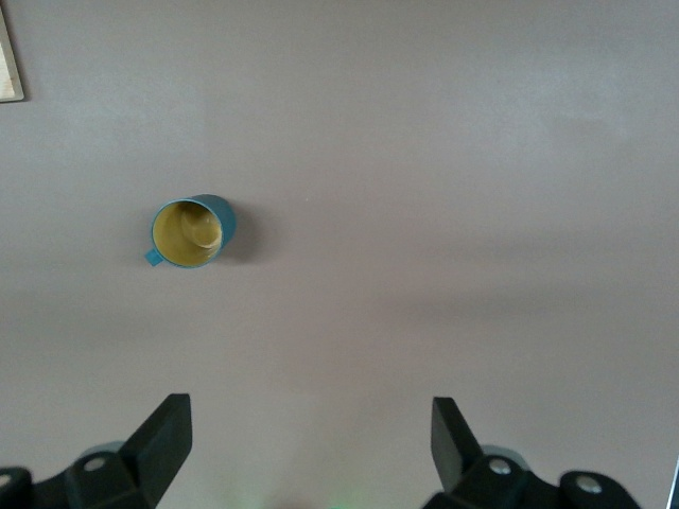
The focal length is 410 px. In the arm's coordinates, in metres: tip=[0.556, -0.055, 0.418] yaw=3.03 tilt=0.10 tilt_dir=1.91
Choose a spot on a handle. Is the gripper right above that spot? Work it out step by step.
Handle: pixel (154, 259)
Going straight down, the gripper lands at: (318, 237)
Gap right in the picture ~ -0.207 m
Gap up in the picture ~ -0.014 m
Picture right, in the arm's axes = (cos(yaw), sin(yaw)) = (cos(3.03), sin(3.03)) = (-0.994, 0.111)
Picture up, in the arm's axes = (-sin(yaw), cos(yaw)) = (-0.111, -0.994)
Move = gap right * picture right + gap up * picture up = -0.207 * (-0.994, 0.111) + (-0.014) * (-0.111, -0.994) = (0.207, -0.009) m
Goal = tip + move = (0.556, -0.055) + (0.207, -0.009) = (0.763, -0.064) m
Length of the move = sqrt(0.207**2 + (-0.009)**2) = 0.207 m
Lined up (within 0.02 m)? 0.207 >= 0.02, so no
